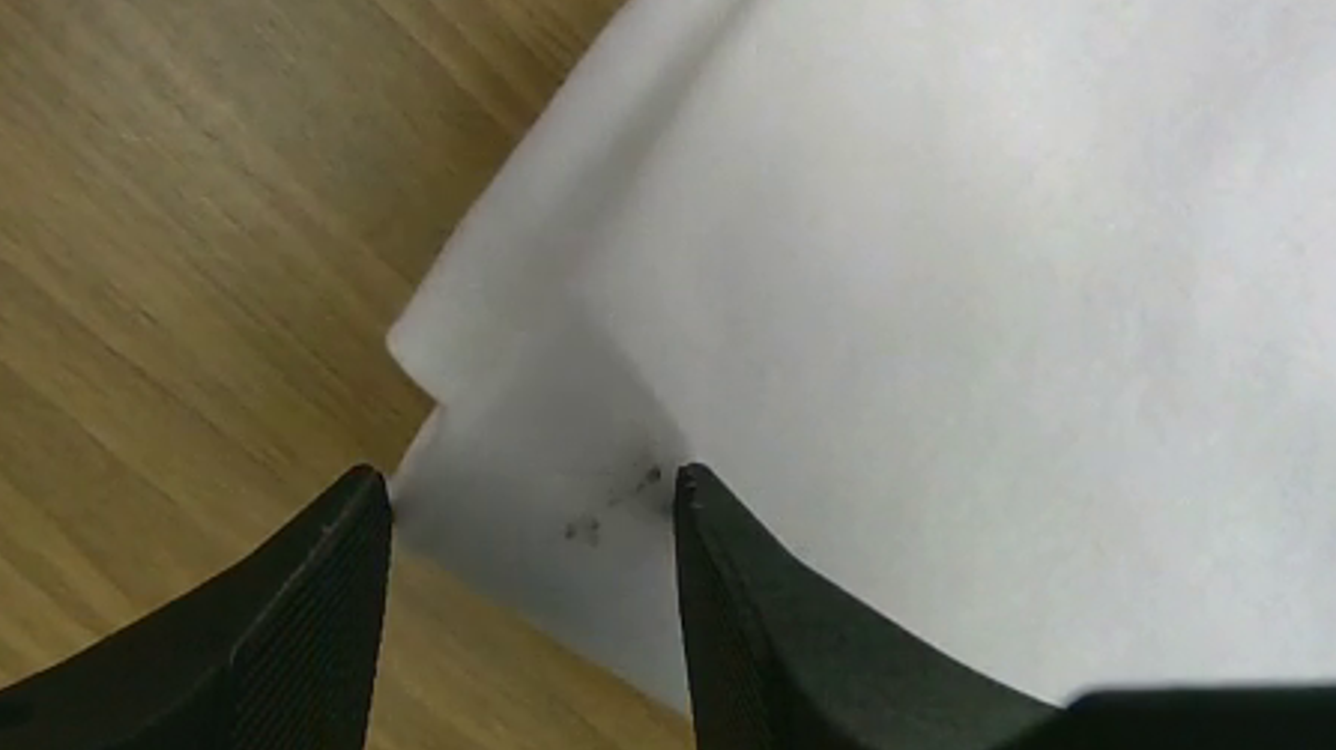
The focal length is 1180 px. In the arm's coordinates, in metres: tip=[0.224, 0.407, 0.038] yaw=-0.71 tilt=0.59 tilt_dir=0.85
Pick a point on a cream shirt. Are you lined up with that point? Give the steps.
Cream shirt: pixel (1104, 124)
Where the gripper would land: (529, 443)
Offset right in the picture ≈ 0.077 m
Offset up in the picture ≈ 0.044 m
Picture right, in the arm's axes = (cos(yaw), sin(yaw)) = (cos(-0.71), sin(-0.71)) = (0.758, -0.652)
Picture up, in the arm's axes = (-sin(yaw), cos(yaw)) = (0.652, 0.758)
Move = offset right * picture right + offset up * picture up = 0.077 * (0.758, -0.652) + 0.044 * (0.652, 0.758) = (0.087, -0.017) m
Target = tip + move = (0.224, 0.407) + (0.087, -0.017) = (0.311, 0.390) m
Length of the move = sqrt(0.087^2 + (-0.017)^2) = 0.089 m
Lined up (within 0.02 m)? 0.089 >= 0.02, so no
